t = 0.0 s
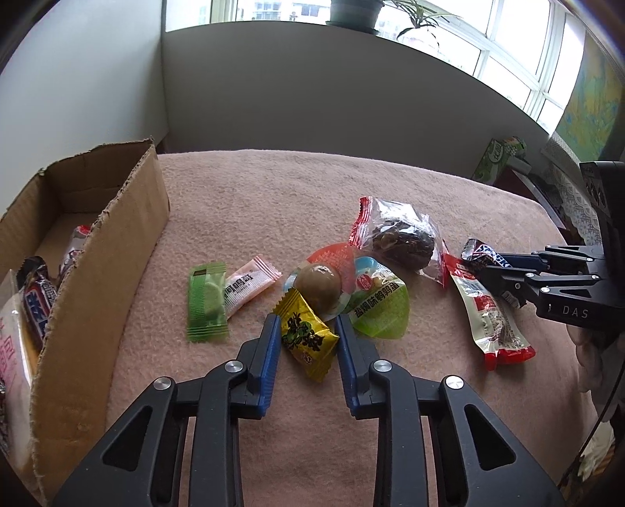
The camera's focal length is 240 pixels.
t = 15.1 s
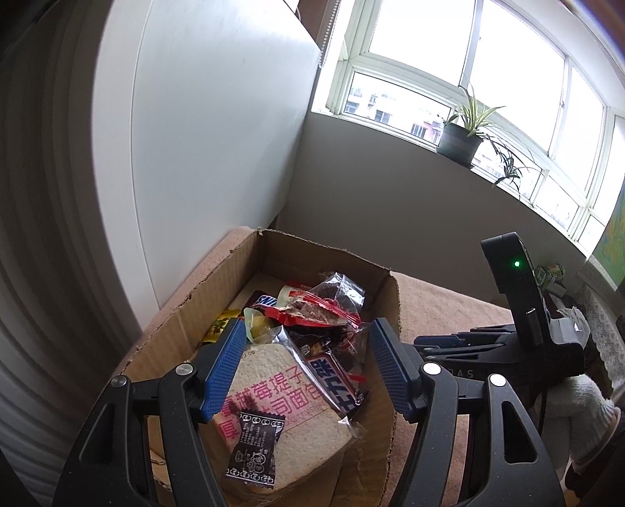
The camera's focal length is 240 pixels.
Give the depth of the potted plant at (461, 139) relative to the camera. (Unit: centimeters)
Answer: approx. 54.3 cm
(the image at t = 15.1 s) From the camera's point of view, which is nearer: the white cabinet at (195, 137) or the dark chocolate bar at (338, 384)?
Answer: the dark chocolate bar
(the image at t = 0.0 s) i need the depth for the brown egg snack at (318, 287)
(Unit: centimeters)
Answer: approx. 11.9 cm
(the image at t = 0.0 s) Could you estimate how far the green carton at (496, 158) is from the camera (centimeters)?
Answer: approx. 60.8 cm
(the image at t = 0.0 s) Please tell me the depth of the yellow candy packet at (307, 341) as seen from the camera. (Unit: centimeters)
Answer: approx. 10.4 cm
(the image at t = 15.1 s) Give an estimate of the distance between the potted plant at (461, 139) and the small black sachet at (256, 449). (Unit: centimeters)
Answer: approx. 80.4 cm
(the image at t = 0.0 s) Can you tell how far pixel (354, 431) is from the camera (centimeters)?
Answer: approx. 9.1 cm
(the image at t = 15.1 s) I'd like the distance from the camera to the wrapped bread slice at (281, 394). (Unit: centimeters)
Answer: approx. 13.2 cm
